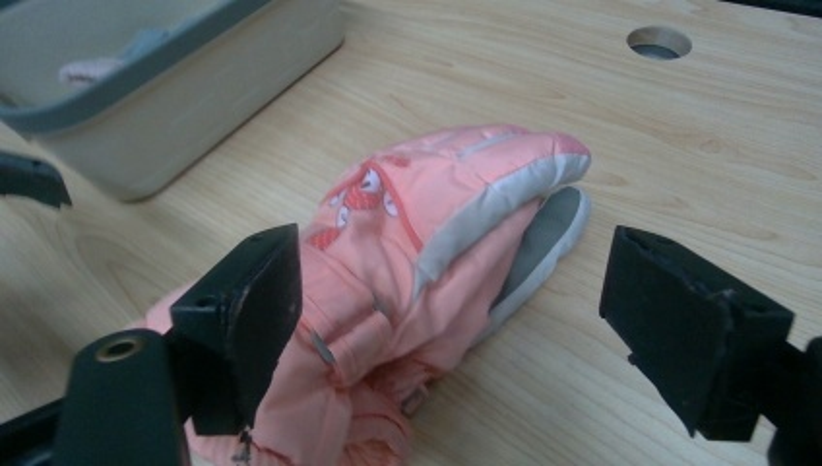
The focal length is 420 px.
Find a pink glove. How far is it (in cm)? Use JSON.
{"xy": [437, 232], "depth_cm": 16.2}
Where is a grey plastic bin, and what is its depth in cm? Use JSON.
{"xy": [128, 127], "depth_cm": 26.1}
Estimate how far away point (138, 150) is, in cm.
27.4
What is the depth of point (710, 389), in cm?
7.0
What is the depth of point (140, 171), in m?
0.284
